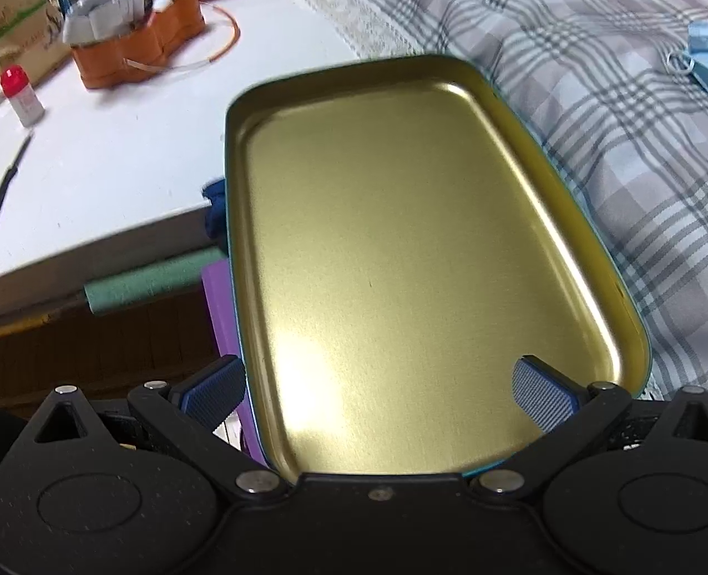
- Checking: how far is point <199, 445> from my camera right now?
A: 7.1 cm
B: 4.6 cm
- A
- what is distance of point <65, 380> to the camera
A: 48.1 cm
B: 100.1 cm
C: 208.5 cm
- A
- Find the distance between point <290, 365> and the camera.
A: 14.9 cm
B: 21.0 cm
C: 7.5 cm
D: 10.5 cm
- B
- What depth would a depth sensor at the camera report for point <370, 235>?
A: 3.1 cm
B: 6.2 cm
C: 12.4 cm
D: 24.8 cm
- D
